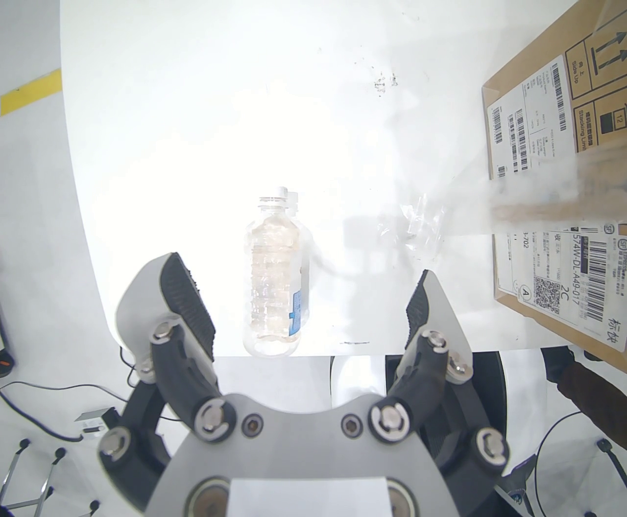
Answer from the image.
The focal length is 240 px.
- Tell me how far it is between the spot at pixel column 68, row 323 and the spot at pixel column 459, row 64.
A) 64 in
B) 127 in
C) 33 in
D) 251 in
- A) 64 in
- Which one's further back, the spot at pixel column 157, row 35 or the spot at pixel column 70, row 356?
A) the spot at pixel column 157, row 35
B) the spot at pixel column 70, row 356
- B) the spot at pixel column 70, row 356
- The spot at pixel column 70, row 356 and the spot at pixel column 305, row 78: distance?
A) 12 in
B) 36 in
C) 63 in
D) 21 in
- C) 63 in
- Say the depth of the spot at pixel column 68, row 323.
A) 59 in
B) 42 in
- B) 42 in
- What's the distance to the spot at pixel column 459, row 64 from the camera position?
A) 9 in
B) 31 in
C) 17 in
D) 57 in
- A) 9 in
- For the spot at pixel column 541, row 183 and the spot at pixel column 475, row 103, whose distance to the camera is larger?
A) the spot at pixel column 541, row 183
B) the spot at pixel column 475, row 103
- B) the spot at pixel column 475, row 103
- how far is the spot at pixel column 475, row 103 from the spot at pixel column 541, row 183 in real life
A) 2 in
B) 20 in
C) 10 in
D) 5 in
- D) 5 in
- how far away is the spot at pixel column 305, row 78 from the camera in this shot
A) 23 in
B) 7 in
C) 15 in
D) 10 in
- D) 10 in
